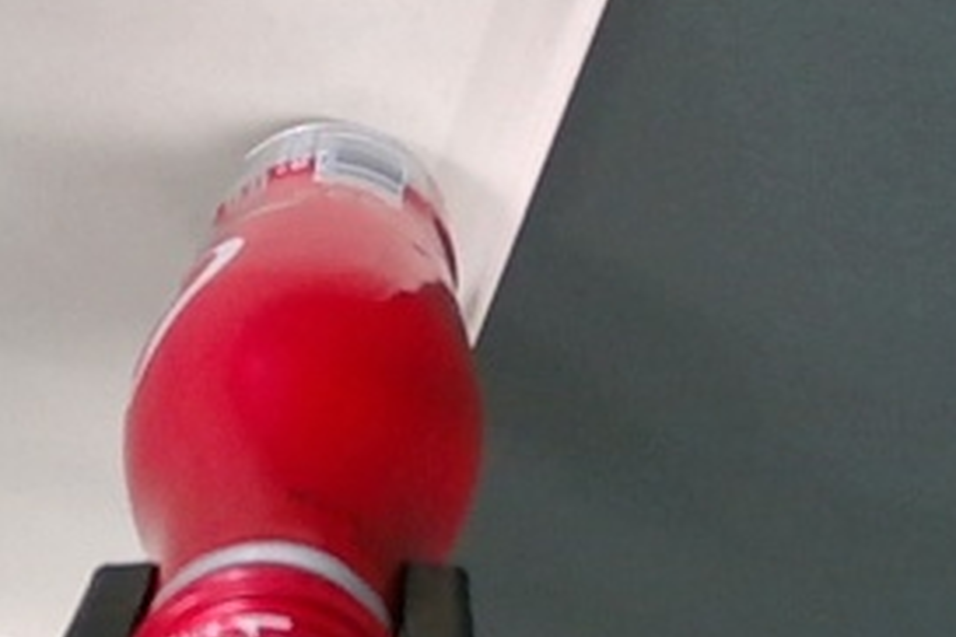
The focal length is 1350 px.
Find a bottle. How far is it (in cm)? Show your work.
Position in the image: (302, 418)
Edge pixels: (126, 482), (447, 555)
Apparent span = √((447 - 126)² + (555 - 482)²) = 329 px
Physical span ≈ 4.1 cm
Depth = focal length · physical span / apparent span = 1350 · 4.1 / 329 = 16.8 cm
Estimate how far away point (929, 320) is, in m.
0.324
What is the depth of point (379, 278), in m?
0.189
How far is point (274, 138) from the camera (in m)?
0.287
